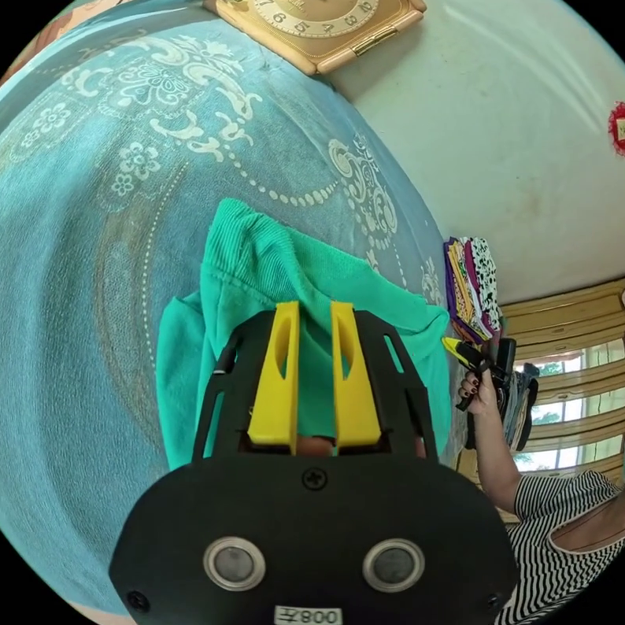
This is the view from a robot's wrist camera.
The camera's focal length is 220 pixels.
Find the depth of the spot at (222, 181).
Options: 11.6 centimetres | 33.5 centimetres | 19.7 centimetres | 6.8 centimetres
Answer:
19.7 centimetres
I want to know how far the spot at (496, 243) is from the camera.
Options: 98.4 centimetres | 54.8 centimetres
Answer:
98.4 centimetres
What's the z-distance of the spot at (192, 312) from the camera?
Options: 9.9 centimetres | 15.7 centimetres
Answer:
15.7 centimetres
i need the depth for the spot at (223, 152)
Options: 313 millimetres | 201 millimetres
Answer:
201 millimetres
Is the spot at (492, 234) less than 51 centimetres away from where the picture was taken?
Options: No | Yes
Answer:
No
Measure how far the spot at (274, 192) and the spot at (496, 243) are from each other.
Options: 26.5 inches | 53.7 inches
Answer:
53.7 inches
